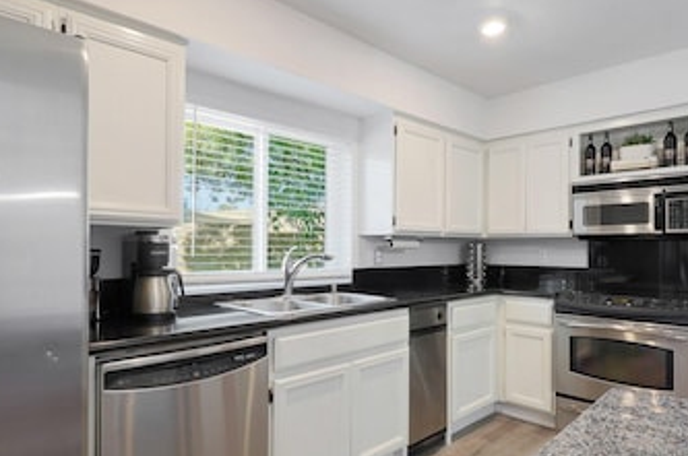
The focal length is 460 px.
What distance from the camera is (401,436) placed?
257cm

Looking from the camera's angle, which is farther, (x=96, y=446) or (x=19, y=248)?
(x=96, y=446)

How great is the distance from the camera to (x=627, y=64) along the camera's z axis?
121 inches

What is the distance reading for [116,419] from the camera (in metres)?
1.56

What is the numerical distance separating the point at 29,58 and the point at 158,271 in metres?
1.05

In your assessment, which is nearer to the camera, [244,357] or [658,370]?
[244,357]

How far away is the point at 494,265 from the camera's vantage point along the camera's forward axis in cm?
405

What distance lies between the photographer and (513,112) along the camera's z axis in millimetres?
3691

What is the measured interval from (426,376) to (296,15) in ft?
7.17

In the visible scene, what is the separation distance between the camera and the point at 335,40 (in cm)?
271

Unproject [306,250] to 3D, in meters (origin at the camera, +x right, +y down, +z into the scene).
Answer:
(-0.23, 0.17, 3.15)

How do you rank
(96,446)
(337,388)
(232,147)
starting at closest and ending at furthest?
1. (96,446)
2. (337,388)
3. (232,147)

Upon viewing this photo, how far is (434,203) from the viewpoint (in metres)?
3.34

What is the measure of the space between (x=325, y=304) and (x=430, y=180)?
1222 millimetres

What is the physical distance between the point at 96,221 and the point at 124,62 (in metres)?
0.65

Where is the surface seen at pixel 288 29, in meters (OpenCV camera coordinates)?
(-0.27, -1.02, 2.47)

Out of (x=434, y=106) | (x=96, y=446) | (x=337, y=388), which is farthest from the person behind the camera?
(x=434, y=106)

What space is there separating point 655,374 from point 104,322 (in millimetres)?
2936

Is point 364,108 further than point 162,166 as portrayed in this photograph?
Yes

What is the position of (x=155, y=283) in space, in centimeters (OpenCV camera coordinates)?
(-82, 26, 211)

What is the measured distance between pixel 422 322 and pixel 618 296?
4.69 feet

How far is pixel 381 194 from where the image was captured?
318 cm

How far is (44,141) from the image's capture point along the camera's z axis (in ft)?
4.20
